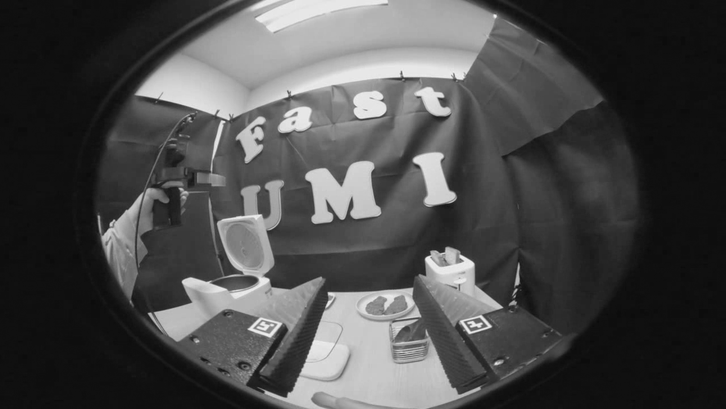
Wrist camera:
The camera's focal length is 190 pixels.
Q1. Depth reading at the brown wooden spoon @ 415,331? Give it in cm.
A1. 27.8 cm

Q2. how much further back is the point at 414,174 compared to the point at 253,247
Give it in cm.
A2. 31.7 cm

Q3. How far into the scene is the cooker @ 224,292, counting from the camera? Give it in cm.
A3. 31.1 cm

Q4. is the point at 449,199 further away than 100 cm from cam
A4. No

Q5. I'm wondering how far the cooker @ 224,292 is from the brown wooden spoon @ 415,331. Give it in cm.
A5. 46.3 cm

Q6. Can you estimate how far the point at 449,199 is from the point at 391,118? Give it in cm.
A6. 59.2 cm

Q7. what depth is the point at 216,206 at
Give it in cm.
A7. 82.9 cm

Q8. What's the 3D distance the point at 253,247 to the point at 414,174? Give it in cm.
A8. 78.2 cm

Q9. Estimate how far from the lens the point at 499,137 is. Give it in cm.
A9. 73.5 cm

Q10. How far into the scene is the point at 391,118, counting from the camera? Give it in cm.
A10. 90.8 cm

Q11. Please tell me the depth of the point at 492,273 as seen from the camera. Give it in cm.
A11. 72.9 cm

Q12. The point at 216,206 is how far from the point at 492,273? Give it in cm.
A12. 161.6 cm

